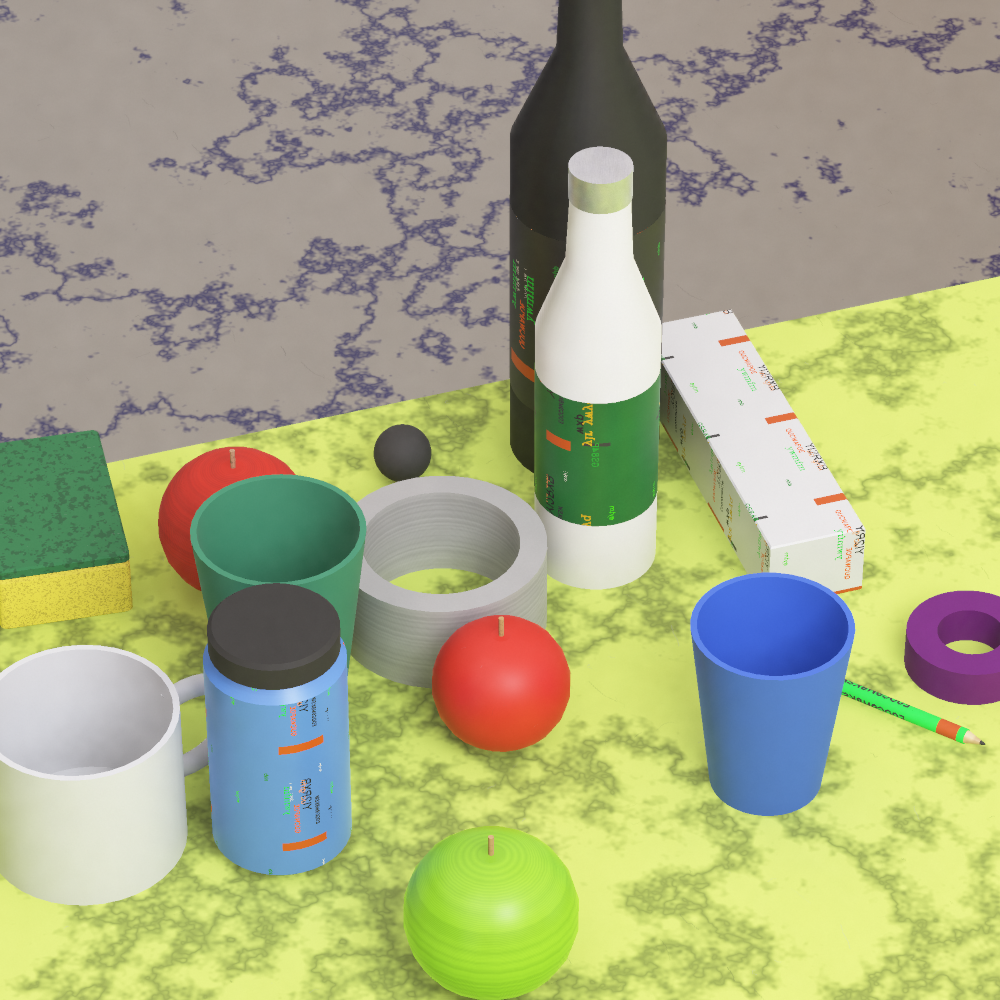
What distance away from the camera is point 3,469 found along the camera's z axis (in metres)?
2.23

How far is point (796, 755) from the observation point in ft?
6.77

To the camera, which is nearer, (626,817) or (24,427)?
(626,817)

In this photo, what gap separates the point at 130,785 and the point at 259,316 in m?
1.77

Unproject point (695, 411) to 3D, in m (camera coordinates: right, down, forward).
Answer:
(0.097, -0.044, 2.260)

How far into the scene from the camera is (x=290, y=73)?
158.94 inches

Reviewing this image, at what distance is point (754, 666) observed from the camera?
82.83 inches

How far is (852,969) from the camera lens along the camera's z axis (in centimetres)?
201.4

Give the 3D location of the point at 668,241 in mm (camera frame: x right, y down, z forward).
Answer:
(142, -219, 3840)

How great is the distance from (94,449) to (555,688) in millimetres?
290

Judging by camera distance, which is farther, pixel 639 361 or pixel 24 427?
pixel 24 427

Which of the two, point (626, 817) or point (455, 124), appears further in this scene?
point (455, 124)

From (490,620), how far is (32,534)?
23.8cm

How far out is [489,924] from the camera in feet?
6.41

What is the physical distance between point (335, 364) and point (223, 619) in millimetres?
1715

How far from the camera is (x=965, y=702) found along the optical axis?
2149 mm

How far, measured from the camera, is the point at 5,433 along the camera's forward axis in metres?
3.64
